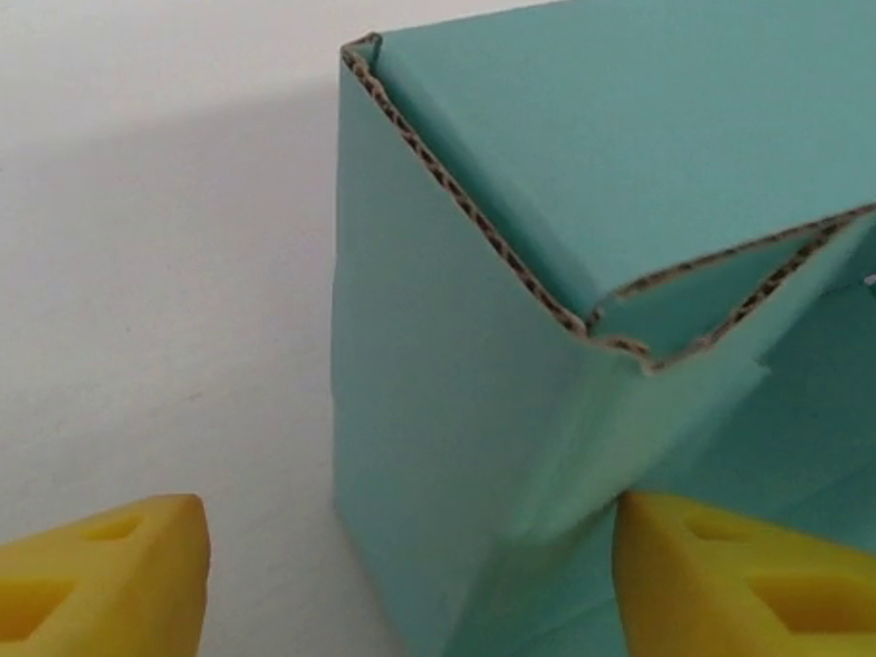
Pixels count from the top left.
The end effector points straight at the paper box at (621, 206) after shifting 1.8 cm to the right and 4.8 cm up.
